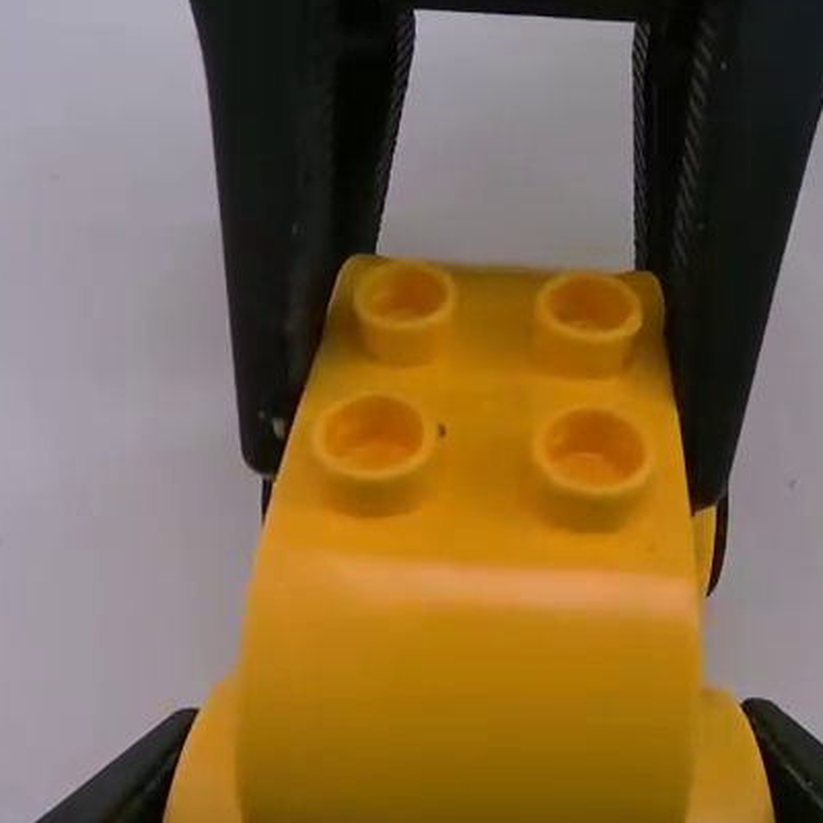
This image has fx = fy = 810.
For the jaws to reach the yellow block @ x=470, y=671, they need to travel 1 millimeter left, 33 millimeters up and 24 millimeters back.
